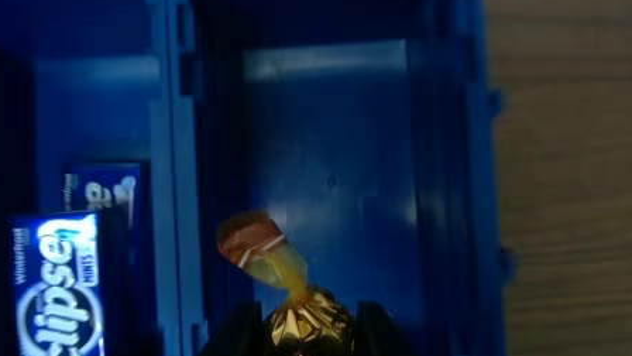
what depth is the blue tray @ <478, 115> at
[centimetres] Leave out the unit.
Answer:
14.5
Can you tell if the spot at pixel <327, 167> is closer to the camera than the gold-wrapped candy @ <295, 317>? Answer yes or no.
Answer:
no
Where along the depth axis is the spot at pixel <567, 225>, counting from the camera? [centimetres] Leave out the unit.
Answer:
22.7
